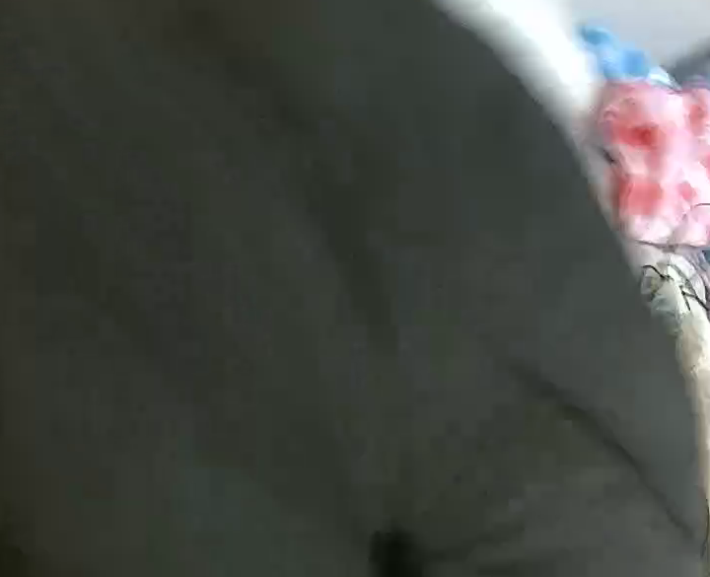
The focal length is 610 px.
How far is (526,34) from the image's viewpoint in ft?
2.46

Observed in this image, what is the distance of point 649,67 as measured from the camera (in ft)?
3.14

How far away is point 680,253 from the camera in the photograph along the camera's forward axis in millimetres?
927

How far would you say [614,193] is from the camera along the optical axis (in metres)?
0.84
